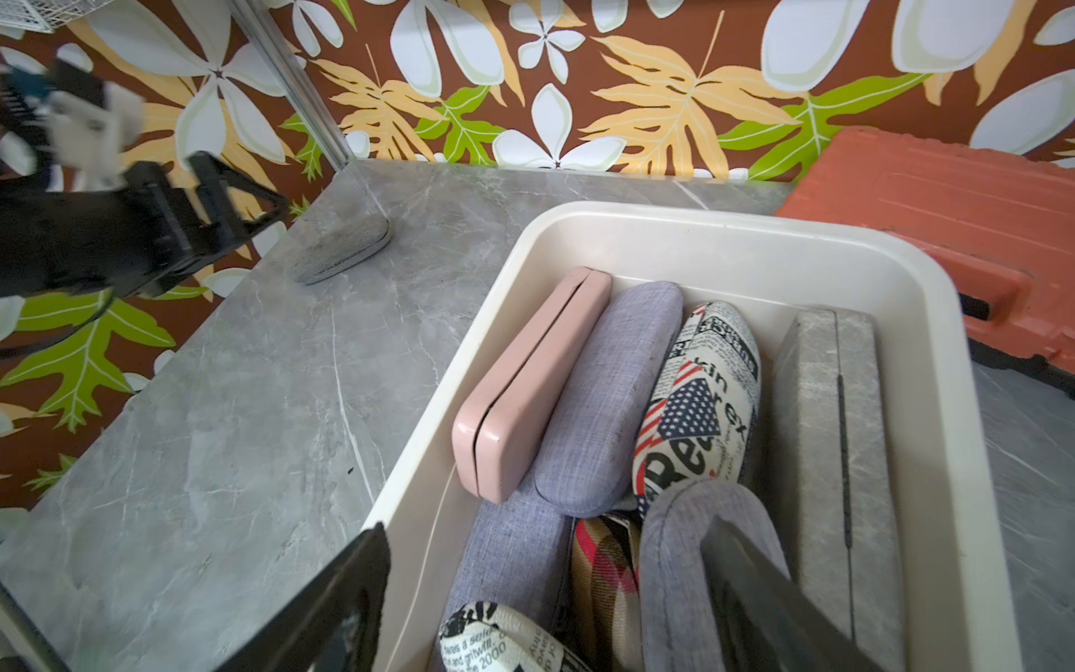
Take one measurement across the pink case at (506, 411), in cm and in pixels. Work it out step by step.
Actual size ≈ 15.3 cm
Edge pixels: (469, 491), (575, 268)
Apparent size = sqrt((575 - 469)^2 + (491 - 268)^2) = 247 px
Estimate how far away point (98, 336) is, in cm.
51.8
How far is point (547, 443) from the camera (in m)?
0.216
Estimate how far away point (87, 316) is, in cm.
50.4
